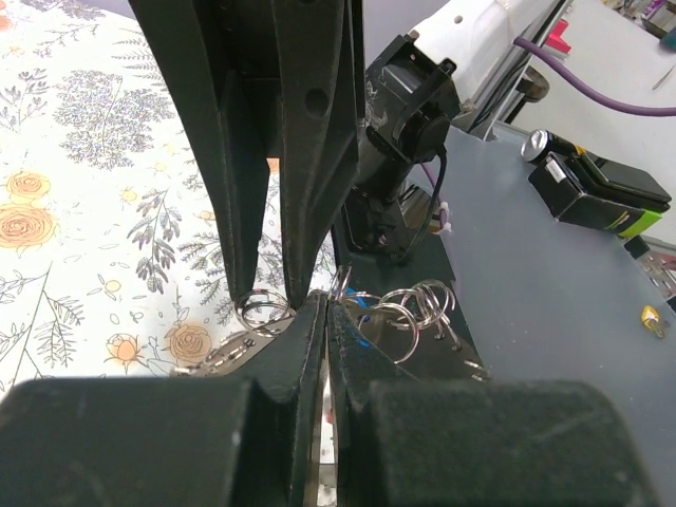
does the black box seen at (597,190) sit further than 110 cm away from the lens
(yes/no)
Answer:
no
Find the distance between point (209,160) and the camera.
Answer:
15.0 cm
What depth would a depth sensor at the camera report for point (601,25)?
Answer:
225.5 cm
